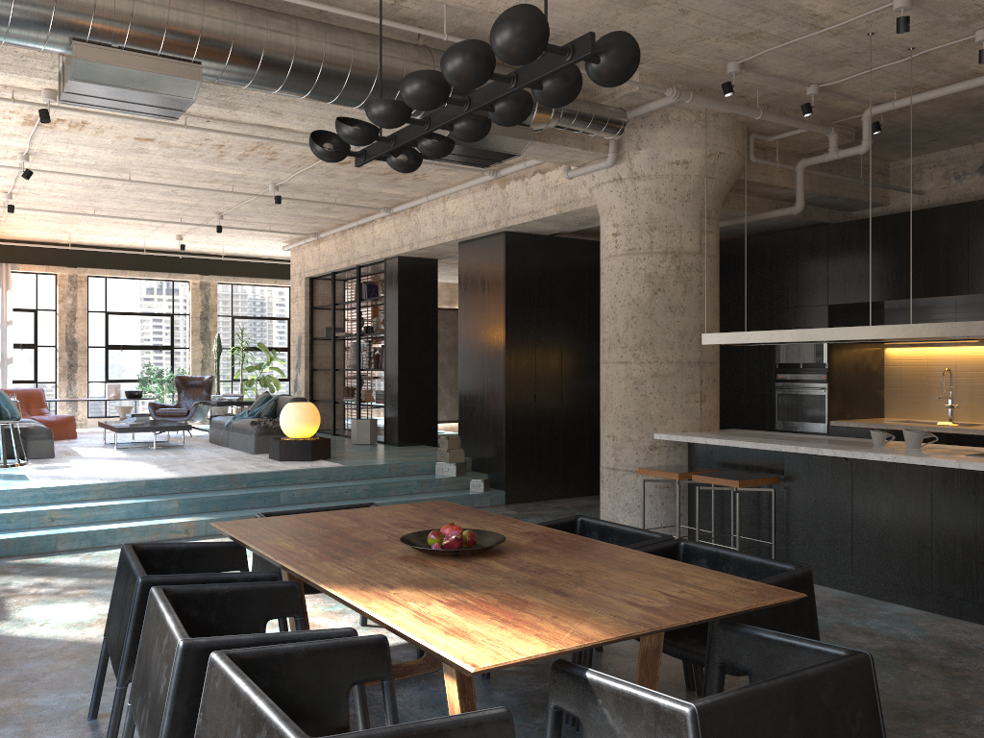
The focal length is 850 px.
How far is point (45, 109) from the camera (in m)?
6.574
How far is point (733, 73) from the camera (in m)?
6.339
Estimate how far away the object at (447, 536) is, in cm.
351.0
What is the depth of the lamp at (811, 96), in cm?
690.2
